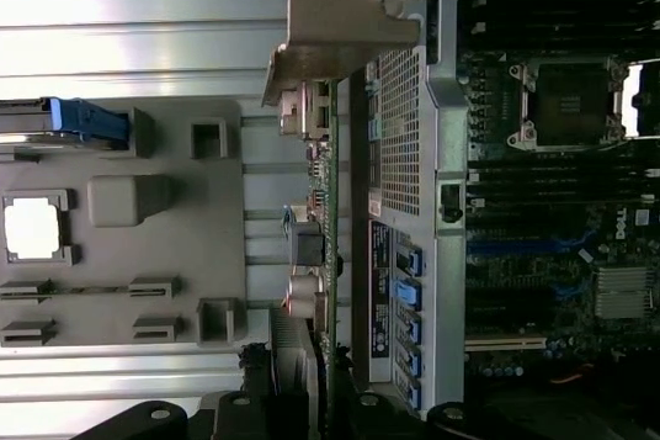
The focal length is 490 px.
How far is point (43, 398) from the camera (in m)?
0.438
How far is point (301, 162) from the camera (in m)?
0.415
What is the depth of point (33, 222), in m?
0.397
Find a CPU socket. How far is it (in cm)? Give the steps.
Pixel: (571, 95)
Edges: (521, 104), (621, 104)
Apparent size = 621 - 521 = 100 px
Real size ≈ 8.1 cm
Depth = focal length × real size / apparent size = 490 × 8.1 / 100 = 39.7 cm
